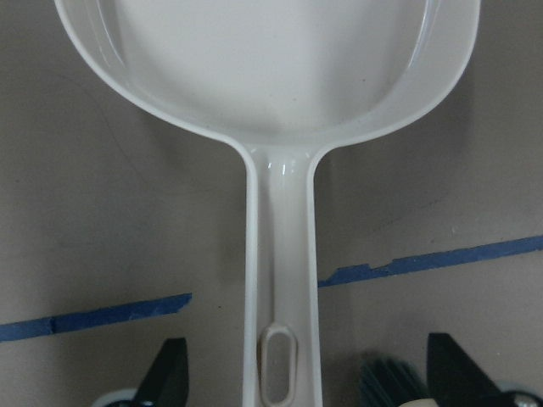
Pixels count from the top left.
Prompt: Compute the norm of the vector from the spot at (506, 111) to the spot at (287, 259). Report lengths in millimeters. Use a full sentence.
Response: In the real scene, the spot at (506, 111) and the spot at (287, 259) are separated by 197 millimeters, point to point.

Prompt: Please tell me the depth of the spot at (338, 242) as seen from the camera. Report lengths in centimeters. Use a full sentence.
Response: The range from the camera to the spot at (338, 242) is 24.6 centimeters.

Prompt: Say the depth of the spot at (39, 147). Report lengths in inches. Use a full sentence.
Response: The range from the camera to the spot at (39, 147) is 8.7 inches.

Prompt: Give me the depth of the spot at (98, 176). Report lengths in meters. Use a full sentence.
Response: The spot at (98, 176) lies at roughly 0.226 meters from the camera.

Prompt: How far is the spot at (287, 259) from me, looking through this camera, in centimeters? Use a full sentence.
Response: The range from the camera to the spot at (287, 259) is 16.7 centimeters.

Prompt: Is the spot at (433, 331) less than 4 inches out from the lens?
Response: no

